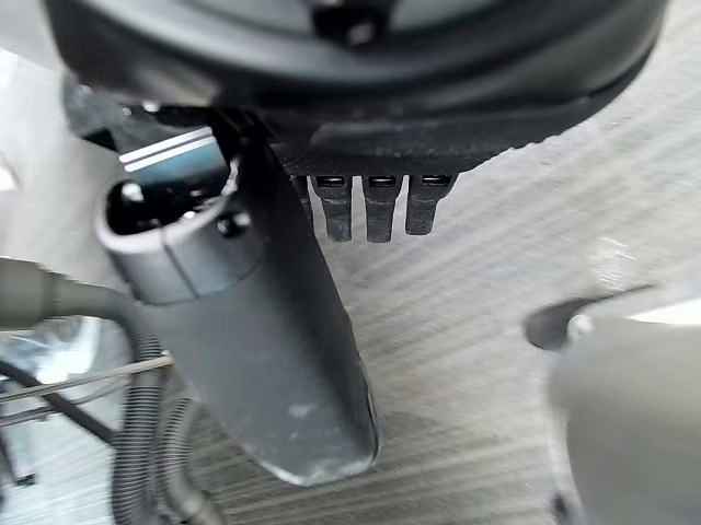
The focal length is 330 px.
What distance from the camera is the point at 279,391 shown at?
60 millimetres

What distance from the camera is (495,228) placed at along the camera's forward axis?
0.593 meters

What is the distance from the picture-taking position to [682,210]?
47.7cm

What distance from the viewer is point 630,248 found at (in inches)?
19.82

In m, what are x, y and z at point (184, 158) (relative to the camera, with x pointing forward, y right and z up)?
(0.050, -0.025, 0.016)

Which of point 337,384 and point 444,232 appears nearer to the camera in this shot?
point 337,384

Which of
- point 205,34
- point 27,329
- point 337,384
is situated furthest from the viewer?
point 27,329

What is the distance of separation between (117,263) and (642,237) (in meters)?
0.656

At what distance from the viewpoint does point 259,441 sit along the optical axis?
6.5cm

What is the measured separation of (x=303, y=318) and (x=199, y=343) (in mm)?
17

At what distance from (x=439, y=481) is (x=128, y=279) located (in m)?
0.710

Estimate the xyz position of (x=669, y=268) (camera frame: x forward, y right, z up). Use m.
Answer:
(0.479, 0.468, -0.004)

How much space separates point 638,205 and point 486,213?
0.219 m

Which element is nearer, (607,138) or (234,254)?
(234,254)

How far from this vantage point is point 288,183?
6.0 cm

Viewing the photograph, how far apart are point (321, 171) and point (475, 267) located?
566mm

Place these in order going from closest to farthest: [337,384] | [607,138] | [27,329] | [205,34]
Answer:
[205,34] → [337,384] → [27,329] → [607,138]

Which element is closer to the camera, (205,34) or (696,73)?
(205,34)

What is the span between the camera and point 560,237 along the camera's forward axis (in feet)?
1.794

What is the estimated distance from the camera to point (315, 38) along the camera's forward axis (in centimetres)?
4.0

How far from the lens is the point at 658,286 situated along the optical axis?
485 mm

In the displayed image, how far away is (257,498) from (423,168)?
93.4 centimetres

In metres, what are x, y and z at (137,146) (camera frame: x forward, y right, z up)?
(0.051, -0.033, 0.018)
